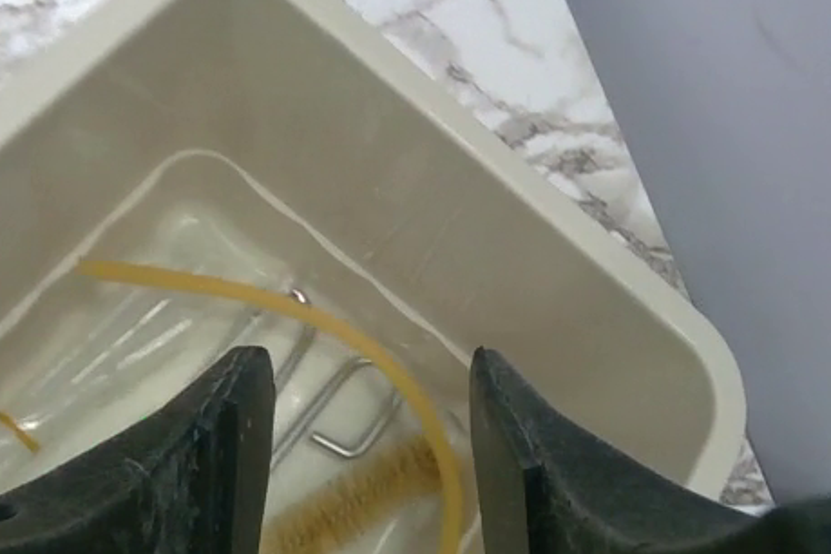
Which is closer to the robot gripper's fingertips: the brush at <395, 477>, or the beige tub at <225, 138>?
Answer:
The beige tub.
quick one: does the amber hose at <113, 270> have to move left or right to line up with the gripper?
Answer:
Right.
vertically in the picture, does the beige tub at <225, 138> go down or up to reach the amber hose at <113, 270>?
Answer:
Down.
